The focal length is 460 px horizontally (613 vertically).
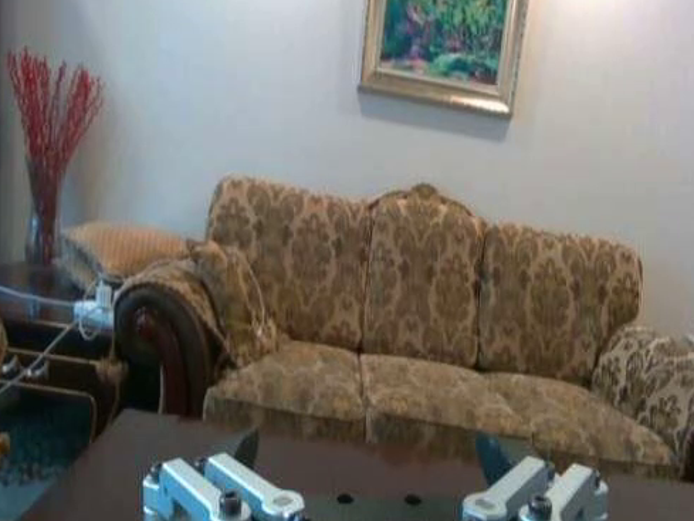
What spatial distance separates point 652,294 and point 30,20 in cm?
336.9

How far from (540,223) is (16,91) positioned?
2.591 m

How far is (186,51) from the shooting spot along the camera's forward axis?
2340 millimetres

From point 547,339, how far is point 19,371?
2109 mm

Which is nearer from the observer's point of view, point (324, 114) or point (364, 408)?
point (364, 408)

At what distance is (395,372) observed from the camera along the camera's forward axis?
71.24 inches

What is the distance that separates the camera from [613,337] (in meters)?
2.101

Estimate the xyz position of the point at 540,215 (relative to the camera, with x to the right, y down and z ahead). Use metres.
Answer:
(1.010, -0.177, 2.428)

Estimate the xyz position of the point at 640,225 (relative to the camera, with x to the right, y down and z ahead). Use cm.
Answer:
(155.4, -14.0, 244.4)

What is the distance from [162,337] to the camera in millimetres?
1493

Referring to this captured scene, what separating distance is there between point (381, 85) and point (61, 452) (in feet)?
6.101

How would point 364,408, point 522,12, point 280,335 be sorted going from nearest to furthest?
point 364,408
point 280,335
point 522,12

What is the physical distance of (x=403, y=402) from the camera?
5.033 feet

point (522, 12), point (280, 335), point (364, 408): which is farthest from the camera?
point (522, 12)

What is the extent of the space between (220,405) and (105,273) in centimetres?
69.0

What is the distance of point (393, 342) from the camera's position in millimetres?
2067

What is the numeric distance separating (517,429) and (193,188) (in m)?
1.751

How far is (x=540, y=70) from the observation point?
2376 millimetres

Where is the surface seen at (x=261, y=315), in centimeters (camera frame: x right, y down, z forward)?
(-33.7, 16.4, 181.6)

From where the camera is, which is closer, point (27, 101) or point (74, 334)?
point (74, 334)

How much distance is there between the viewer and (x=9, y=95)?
234.7cm

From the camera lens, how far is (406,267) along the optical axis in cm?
212.4

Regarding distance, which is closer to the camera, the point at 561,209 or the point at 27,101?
the point at 27,101
